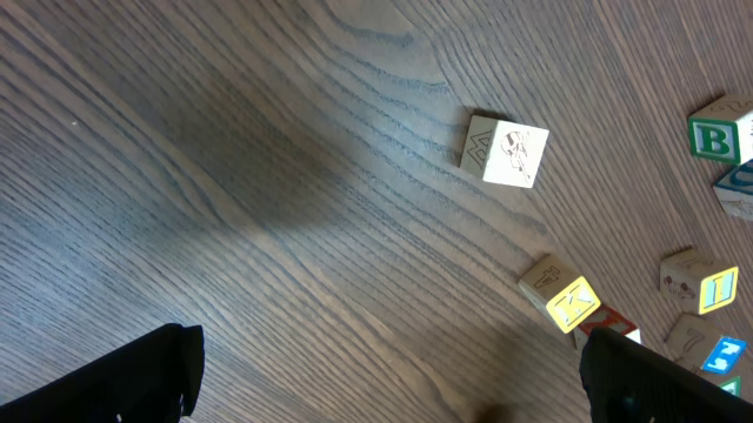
Question: How far away from the viewer does the cream cube at (502, 152) sit? (in mm) Tell me briefly.
Answer: The camera is separated from the cream cube at (502, 152) by 190 mm.

Question: Determine whether the cream cube at (502, 152) is narrower than 70 mm.
Answer: Yes.

